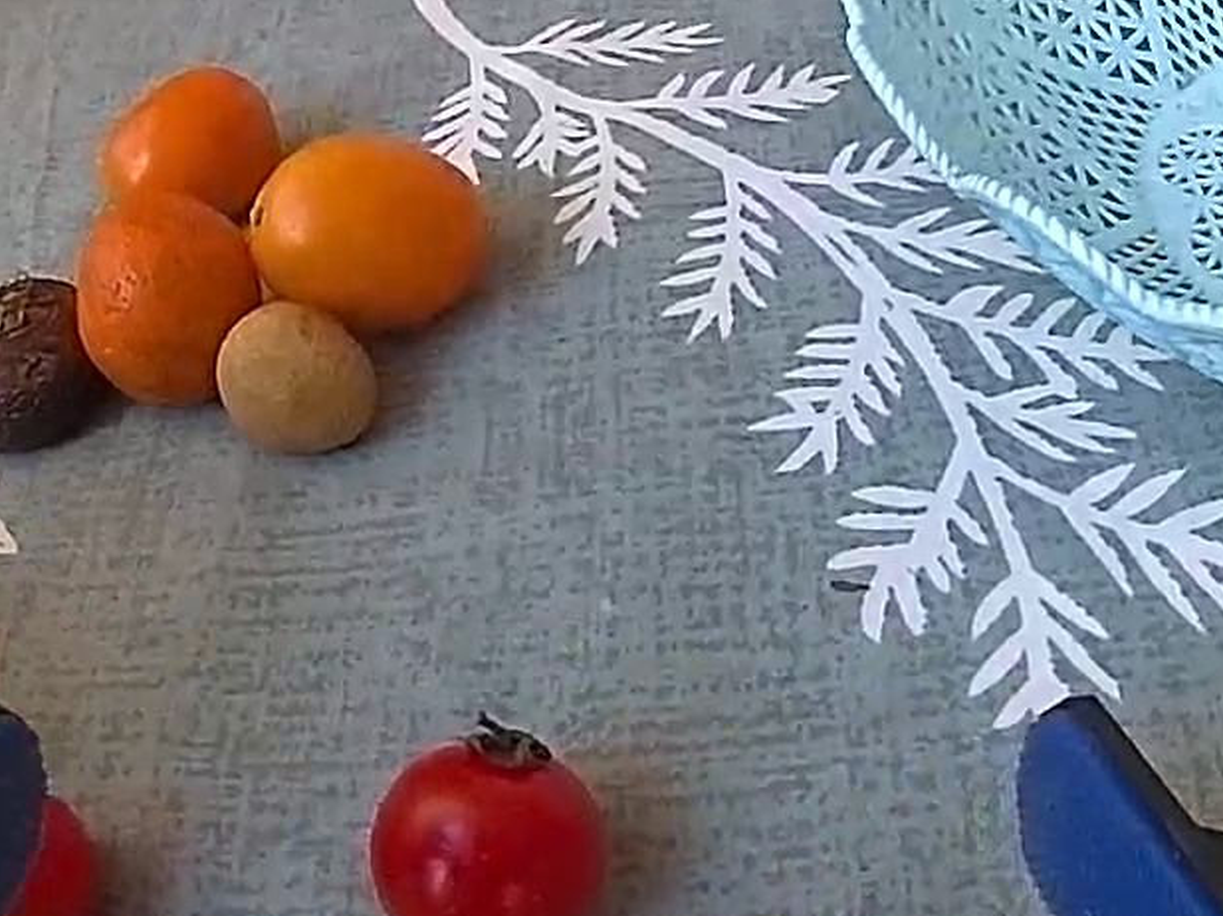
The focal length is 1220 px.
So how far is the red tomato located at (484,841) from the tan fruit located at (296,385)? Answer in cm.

around 9.3 cm

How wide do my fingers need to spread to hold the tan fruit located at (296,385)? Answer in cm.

around 2.7 cm

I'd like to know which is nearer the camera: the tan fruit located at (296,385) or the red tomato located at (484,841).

the red tomato

